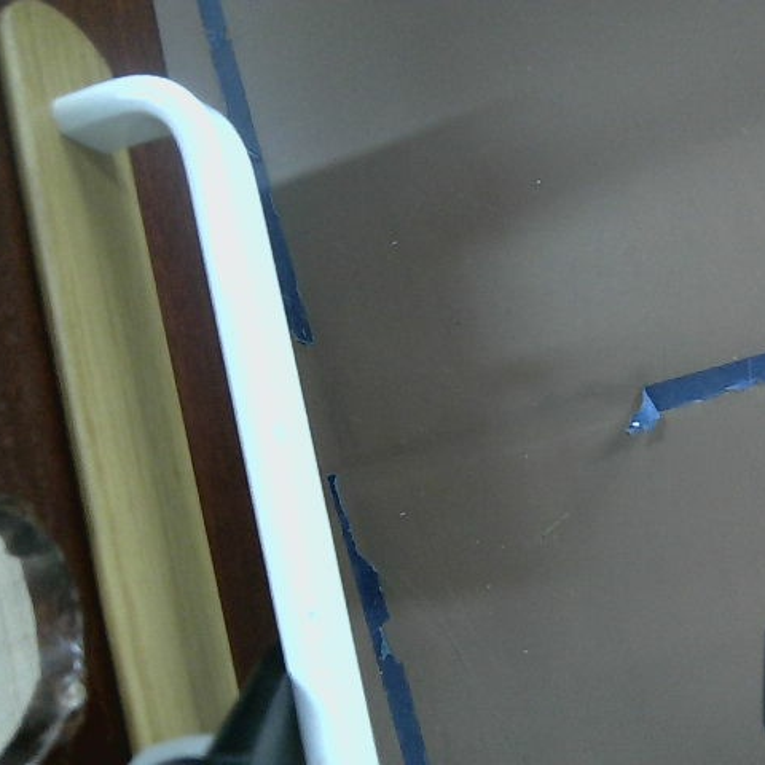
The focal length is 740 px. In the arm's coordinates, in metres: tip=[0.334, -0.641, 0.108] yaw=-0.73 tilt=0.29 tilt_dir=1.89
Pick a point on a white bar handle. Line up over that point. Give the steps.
White bar handle: pixel (113, 115)
Spot straight below the gripper: (590, 559)
Error right in the picture: about -0.077 m
Error up in the picture: about 0.113 m
Picture right, in the arm's axes = (cos(yaw), sin(yaw)) = (cos(-0.73), sin(-0.73)) = (0.745, -0.667)
Picture up, in the arm's axes = (-sin(yaw), cos(yaw)) = (0.667, 0.745)
Move = error right * picture right + error up * picture up = -0.077 * (0.745, -0.667) + 0.113 * (0.667, 0.745) = (0.018, 0.136) m
New position = tip + move = (0.334, -0.641) + (0.018, 0.136) = (0.352, -0.505) m
Length of the move = sqrt(0.018^2 + 0.136^2) = 0.137 m
Lined up to begin with (within 0.02 m)? 0.137 >= 0.02, so no
